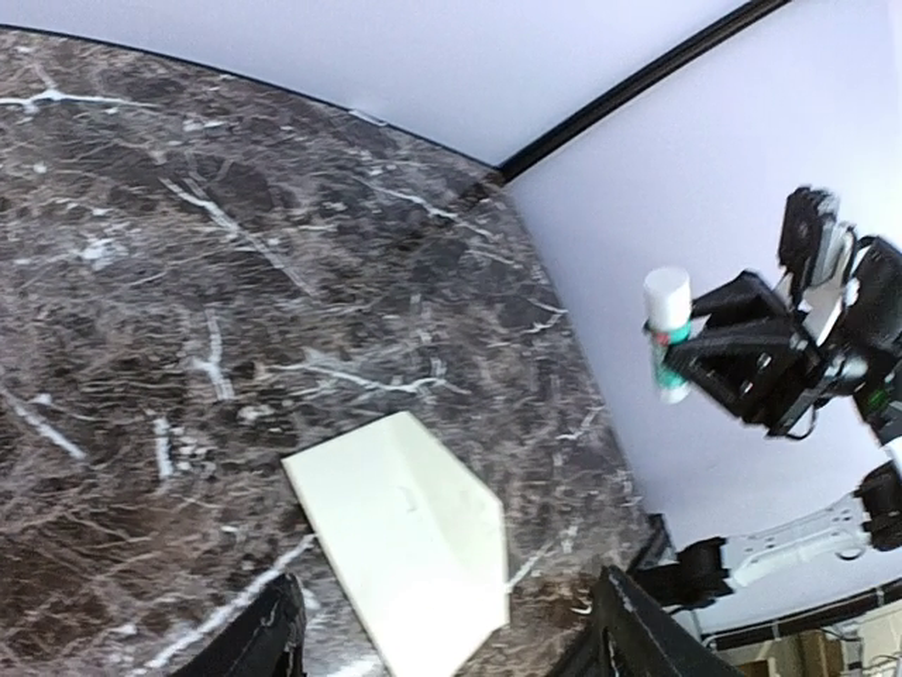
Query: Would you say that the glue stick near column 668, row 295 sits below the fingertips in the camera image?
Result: no
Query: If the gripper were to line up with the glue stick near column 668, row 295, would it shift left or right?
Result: right
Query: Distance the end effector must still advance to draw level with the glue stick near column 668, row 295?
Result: 15.1 cm
